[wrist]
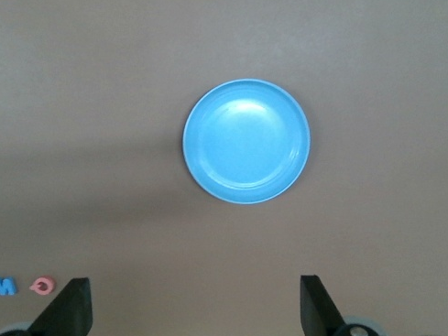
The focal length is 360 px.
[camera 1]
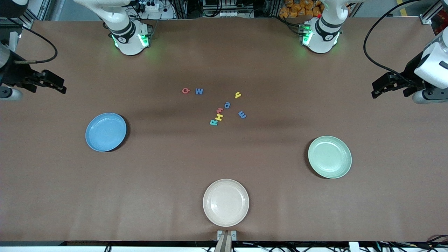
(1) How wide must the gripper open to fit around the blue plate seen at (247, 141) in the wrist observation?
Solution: 199 millimetres
